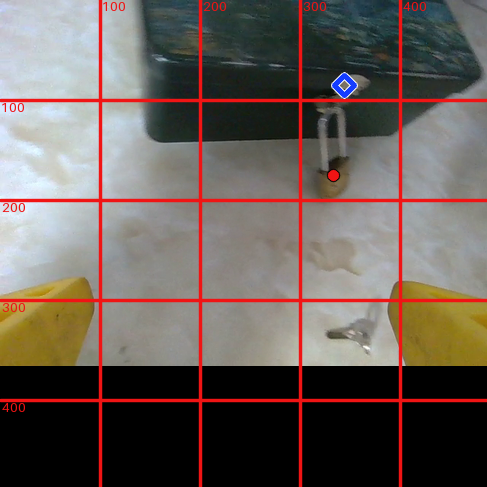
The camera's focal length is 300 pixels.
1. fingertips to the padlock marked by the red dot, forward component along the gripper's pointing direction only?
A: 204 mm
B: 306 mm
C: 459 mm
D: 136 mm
D
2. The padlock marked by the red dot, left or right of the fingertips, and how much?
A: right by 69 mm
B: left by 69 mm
A
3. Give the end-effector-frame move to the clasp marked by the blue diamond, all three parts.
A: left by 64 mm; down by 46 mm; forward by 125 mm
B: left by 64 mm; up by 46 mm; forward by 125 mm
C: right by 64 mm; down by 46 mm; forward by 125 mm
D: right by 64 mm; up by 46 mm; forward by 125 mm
D
